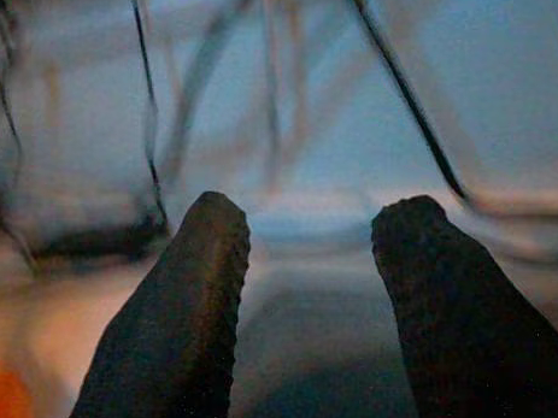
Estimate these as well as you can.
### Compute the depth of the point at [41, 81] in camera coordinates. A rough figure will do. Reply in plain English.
I'd estimate 502mm.

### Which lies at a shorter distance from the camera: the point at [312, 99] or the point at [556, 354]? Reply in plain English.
The point at [556, 354] is closer.

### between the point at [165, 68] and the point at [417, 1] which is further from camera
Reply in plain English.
My answer is the point at [165, 68].

